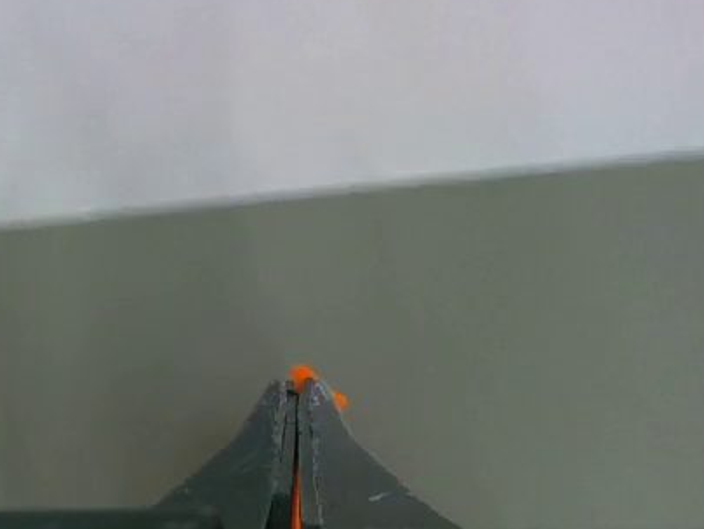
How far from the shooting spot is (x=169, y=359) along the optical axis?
36.3cm

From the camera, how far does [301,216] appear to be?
41.1 cm

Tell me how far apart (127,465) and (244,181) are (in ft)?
0.56

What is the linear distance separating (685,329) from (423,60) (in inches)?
9.91

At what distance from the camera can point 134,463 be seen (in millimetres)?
340

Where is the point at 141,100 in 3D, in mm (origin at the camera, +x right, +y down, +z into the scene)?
(-94, -73, 301)

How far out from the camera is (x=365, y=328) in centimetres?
39.4

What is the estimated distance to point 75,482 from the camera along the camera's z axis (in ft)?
1.08

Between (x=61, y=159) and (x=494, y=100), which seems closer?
(x=61, y=159)

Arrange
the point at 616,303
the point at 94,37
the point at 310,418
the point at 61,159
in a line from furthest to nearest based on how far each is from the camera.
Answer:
the point at 616,303, the point at 61,159, the point at 94,37, the point at 310,418

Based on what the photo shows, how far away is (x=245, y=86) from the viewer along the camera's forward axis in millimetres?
310

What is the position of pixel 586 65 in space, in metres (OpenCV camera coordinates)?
(0.118, -0.101, 0.362)

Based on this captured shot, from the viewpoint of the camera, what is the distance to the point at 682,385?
0.43 metres

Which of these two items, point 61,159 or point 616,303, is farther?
point 616,303

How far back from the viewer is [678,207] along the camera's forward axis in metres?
0.47

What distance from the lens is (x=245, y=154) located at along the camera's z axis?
0.37 m

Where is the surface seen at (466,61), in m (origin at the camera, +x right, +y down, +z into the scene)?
(0.054, -0.096, 0.334)

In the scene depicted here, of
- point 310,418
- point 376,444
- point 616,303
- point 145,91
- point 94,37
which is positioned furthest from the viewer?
point 616,303

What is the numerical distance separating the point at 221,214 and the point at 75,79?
0.14m

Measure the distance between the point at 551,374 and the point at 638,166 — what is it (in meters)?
0.17

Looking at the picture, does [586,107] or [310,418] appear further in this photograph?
[586,107]

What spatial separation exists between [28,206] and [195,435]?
15.6 cm

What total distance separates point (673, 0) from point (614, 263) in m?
0.17
